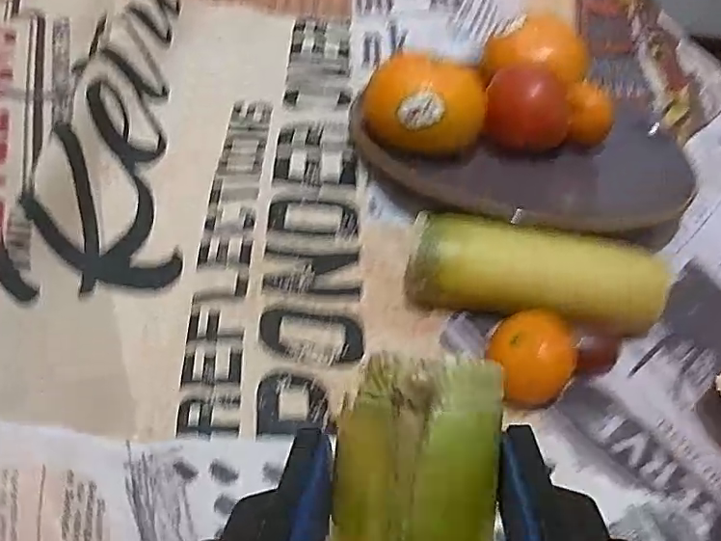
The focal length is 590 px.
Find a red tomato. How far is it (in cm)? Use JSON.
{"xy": [525, 95], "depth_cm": 29.9}
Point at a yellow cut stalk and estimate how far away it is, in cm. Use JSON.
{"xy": [467, 265], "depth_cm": 23.3}
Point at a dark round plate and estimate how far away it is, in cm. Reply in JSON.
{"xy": [633, 182], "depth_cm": 31.4}
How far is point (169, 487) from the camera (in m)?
0.181
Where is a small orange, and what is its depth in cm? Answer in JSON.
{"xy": [531, 343], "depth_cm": 21.4}
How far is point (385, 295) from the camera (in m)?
0.248
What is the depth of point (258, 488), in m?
0.184
